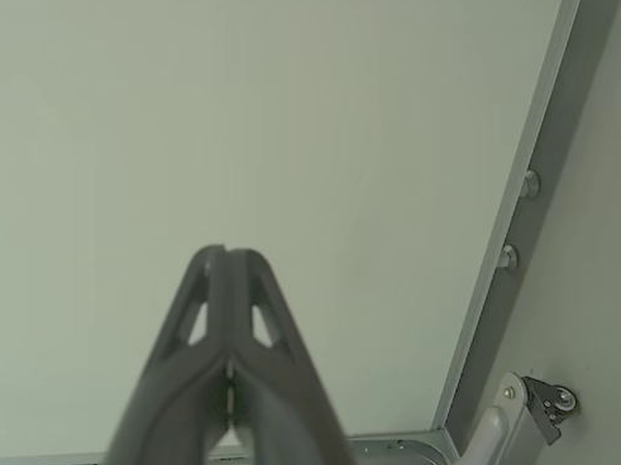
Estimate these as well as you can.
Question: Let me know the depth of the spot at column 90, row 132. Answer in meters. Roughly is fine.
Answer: 0.62 m

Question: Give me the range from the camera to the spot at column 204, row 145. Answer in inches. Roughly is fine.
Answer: 26 in

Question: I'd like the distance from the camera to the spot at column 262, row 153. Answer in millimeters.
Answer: 686 mm

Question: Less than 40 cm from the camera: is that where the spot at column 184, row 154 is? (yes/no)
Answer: No

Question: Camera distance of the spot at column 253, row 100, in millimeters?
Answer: 651 mm

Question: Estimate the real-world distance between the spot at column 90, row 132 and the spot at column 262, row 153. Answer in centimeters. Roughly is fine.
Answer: 19 cm

